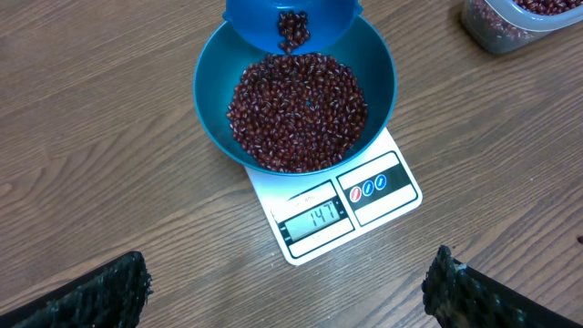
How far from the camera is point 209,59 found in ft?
0.851

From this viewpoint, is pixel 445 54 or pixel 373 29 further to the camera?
pixel 445 54

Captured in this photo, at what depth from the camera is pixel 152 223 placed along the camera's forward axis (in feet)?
1.031

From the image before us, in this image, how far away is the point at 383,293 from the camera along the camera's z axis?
28.8cm

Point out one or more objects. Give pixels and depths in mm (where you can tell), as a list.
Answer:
- white scale (364, 219): 294 mm
- clear plastic tub (515, 23)
- small blue scoop (265, 19): 270 mm
- blue bowl (373, 73): 270 mm

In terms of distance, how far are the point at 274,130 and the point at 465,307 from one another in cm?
22.5

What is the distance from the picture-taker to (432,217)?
1.008 ft

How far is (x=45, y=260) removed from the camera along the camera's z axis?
30.7cm

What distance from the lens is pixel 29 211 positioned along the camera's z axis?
0.322m

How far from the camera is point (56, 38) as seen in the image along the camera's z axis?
388mm

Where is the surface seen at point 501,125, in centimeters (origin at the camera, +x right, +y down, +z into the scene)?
(23.7, -4.5, 33.3)

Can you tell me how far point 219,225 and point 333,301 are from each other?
138 millimetres

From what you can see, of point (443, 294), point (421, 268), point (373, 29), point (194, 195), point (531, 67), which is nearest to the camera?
point (443, 294)

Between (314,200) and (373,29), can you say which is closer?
(373,29)

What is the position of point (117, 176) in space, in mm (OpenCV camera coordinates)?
(-197, 13, 331)

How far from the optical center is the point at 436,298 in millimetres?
96

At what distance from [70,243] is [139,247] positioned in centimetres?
7.6

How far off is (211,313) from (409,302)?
0.192 meters
